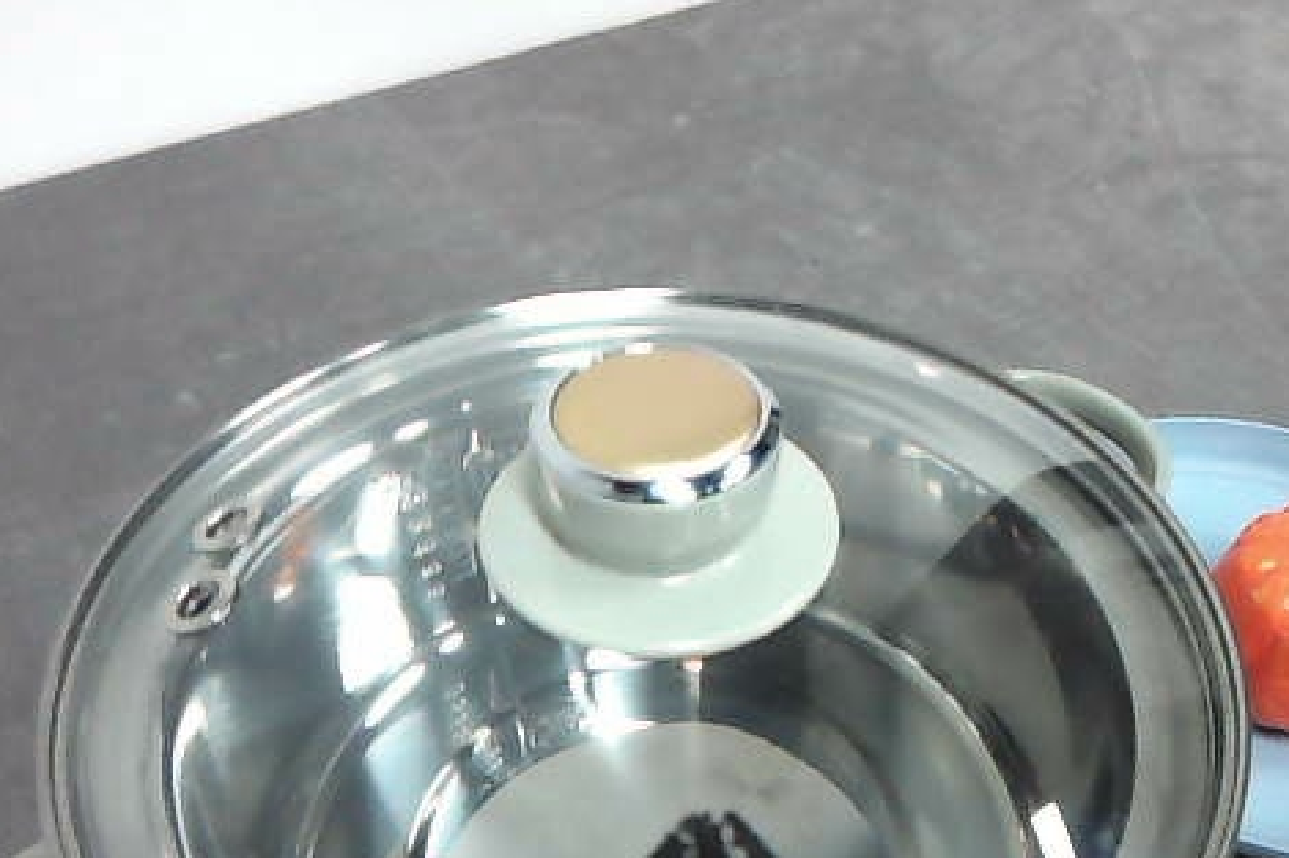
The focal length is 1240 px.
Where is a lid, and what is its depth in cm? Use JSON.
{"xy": [352, 788], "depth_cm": 31.7}
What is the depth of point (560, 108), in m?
0.720
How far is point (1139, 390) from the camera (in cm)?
54.2
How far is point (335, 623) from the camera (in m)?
0.315
